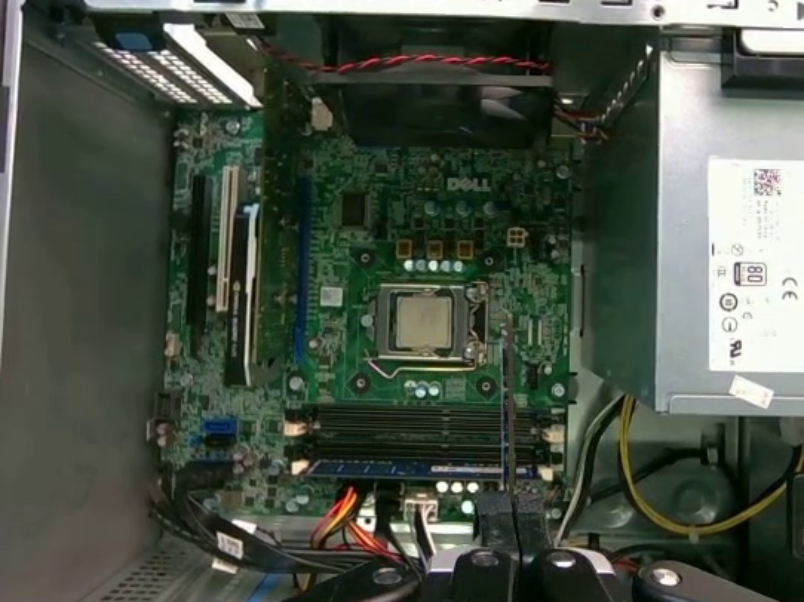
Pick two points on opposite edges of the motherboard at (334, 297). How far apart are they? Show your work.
Physical span ≈ 24.1 cm
Edges: (170, 285), (568, 315)
Span in the image = √((568 - 170)² + (315 - 285)²) = 399 px
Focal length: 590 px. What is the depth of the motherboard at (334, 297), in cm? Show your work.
Depth = focal length · physical span / span in the image = 590 · 24.1 / 399 = 35.6 cm
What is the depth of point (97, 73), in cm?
28.8
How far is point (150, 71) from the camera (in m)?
0.301
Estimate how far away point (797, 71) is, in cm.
20.8
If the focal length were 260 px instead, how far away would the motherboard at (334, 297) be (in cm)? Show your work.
Depth = focal length · physical span / span in the image = 260 · 24.1 / 399 = 15.7 cm
